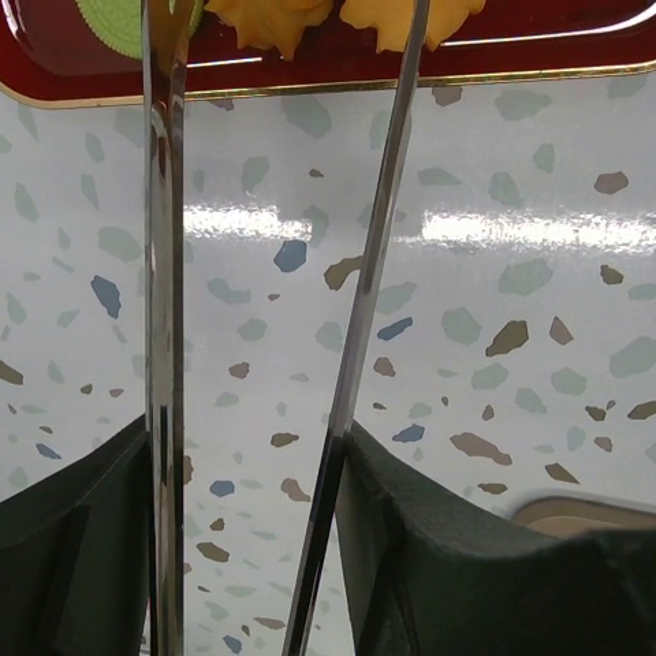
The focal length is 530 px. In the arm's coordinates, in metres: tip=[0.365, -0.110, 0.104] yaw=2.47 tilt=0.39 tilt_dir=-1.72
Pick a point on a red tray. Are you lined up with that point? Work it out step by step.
Red tray: at (37, 48)
Going straight down, the gripper lands at: (299, 290)
Error right in the picture: about -0.099 m
Error up in the picture: about 0.090 m
Picture right, in the arm's axes = (cos(yaw), sin(yaw)) = (cos(2.47), sin(2.47)) = (-0.783, 0.622)
Picture up, in the arm's axes = (-sin(yaw), cos(yaw)) = (-0.622, -0.783)
Move = error right * picture right + error up * picture up = -0.099 * (-0.783, 0.622) + 0.090 * (-0.622, -0.783) = (0.022, -0.132) m
New position = tip + move = (0.365, -0.110) + (0.022, -0.132) = (0.387, -0.242) m
Distance to move = sqrt(0.022^2 + (-0.132)^2) = 0.134 m
Lined up (within 0.02 m)? 0.134 >= 0.02, so no
